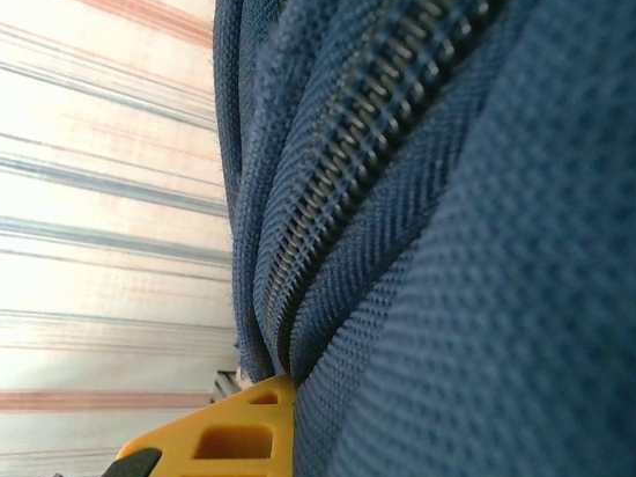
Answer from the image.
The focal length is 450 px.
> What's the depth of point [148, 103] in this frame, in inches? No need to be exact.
23 in
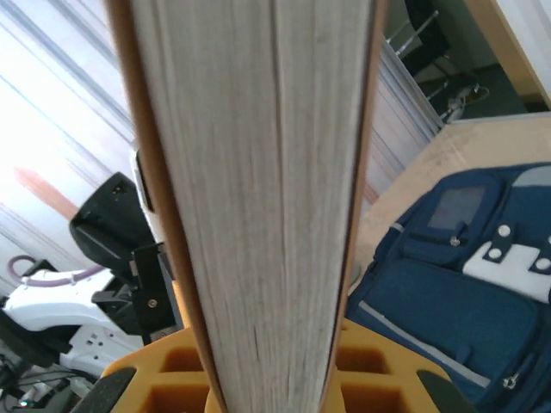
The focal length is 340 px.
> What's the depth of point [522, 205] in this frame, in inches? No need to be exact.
17 in
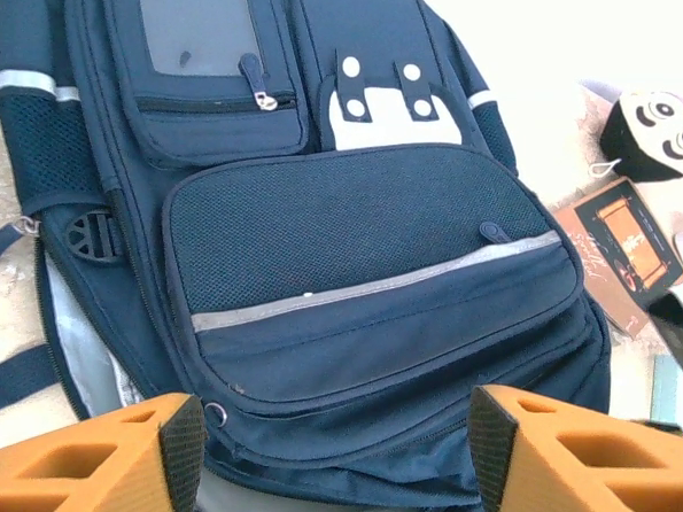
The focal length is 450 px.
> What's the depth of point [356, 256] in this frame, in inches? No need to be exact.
10 in
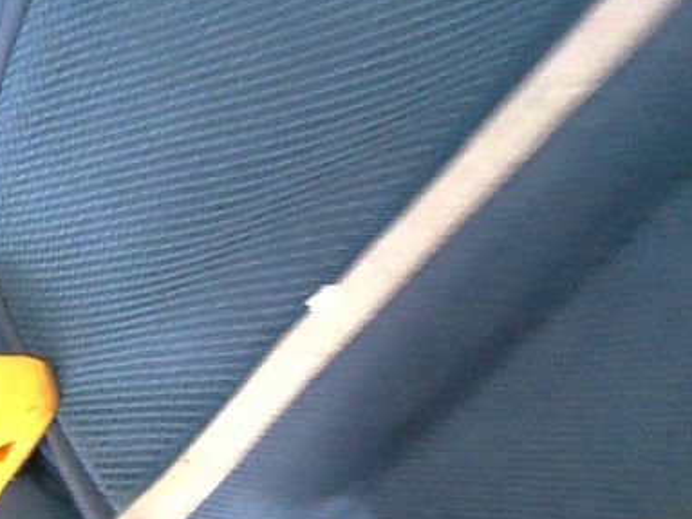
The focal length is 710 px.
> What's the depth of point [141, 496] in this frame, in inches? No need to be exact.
5 in
